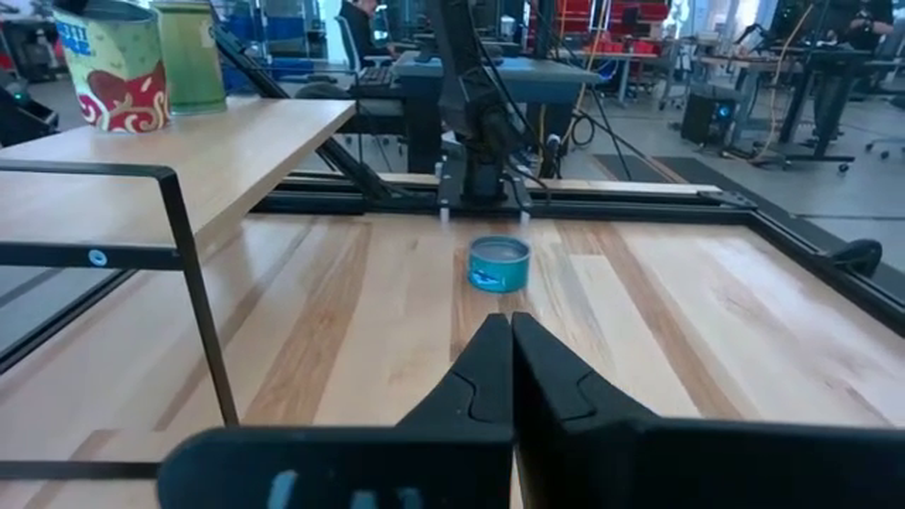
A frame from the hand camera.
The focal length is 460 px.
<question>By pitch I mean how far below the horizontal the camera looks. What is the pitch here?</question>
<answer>approximately 27 degrees</answer>
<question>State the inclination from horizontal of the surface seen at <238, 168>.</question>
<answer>approximately 1 degree</answer>
